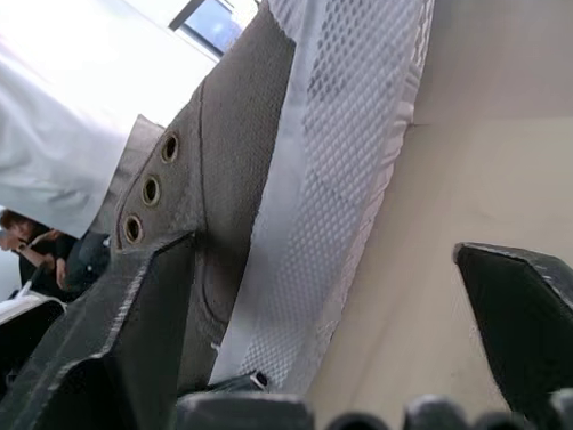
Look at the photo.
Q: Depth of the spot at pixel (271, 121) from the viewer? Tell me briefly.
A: From the viewpoint of this photo, the spot at pixel (271, 121) is 4.0 inches away.
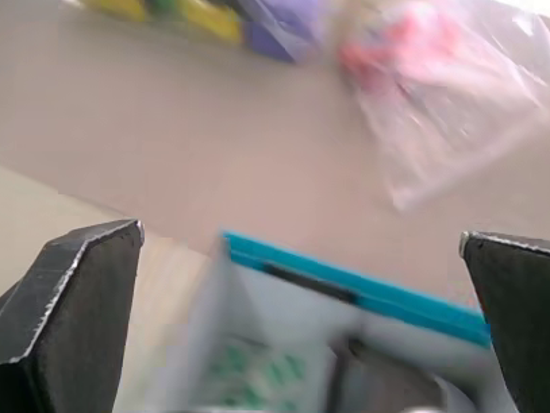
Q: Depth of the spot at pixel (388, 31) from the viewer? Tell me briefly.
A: From the viewpoint of this photo, the spot at pixel (388, 31) is 15.9 inches away.
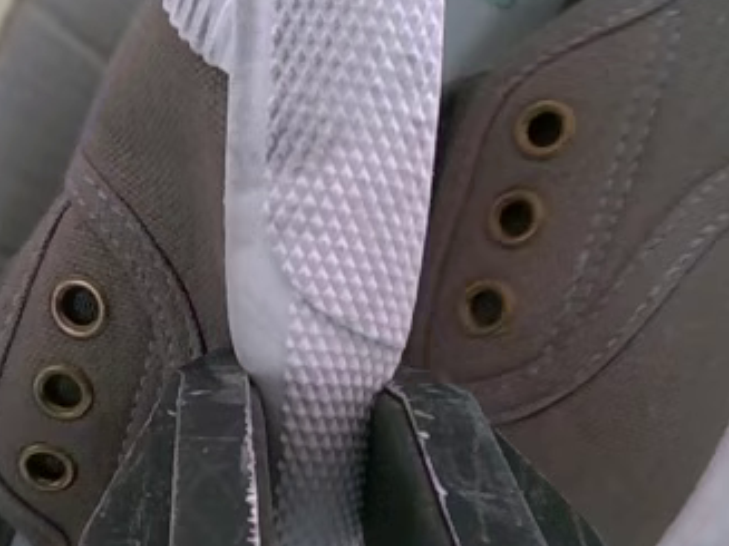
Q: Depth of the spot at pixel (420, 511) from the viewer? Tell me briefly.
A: From the viewpoint of this photo, the spot at pixel (420, 511) is 2.8 inches away.
